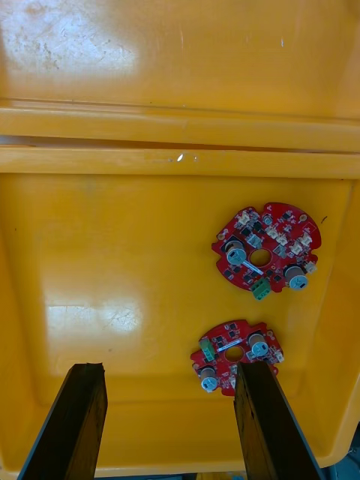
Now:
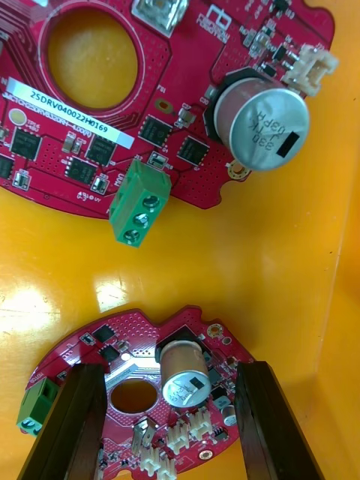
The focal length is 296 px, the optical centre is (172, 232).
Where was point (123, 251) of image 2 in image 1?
[248, 300]
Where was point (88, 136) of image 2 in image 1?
[252, 270]
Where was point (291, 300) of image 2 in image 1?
[298, 329]
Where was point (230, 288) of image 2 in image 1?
[277, 319]
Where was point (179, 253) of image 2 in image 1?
[264, 304]
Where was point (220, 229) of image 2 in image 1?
[278, 299]
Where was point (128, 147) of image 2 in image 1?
[261, 274]
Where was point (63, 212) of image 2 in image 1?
[236, 286]
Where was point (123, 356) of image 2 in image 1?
[236, 336]
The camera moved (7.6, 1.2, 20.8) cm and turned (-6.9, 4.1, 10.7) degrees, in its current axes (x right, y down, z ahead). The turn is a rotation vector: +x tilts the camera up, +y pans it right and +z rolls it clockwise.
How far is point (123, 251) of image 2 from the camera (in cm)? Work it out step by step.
Match in image 1: (248, 300)
Lens distortion: small
With the camera's turn undone = (248, 300) rotated by (6.9, -4.1, -10.7) degrees = (232, 250)
Shift in x = 232 - 123 = 109 px
Pixels from centre = 232 - 172 = 60 px
Depth = (focal length · move right - pixels from centre · move ahead) / shift = (296 · 7.6 - 60 · 20.8) / 109 = (2249.6 - 1248) / 109 = 1001.6 / 109 = 9.2 cm
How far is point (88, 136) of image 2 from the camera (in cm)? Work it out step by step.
Match in image 1: (252, 270)
Lens distortion: small
With the camera's turn undone = (252, 270) rotated by (6.9, -4.1, -10.7) degrees = (232, 221)
Shift in x = 232 - 88 = 144 px
Pixels from centre = 232 - 172 = 60 px
Depth = (focal length · move right - pixels from centre · move ahead) / shift = (296 · 7.6 - 60 · 20.8) / 144 = (2249.6 - 1248) / 144 = 1001.6 / 144 = 7.0 cm
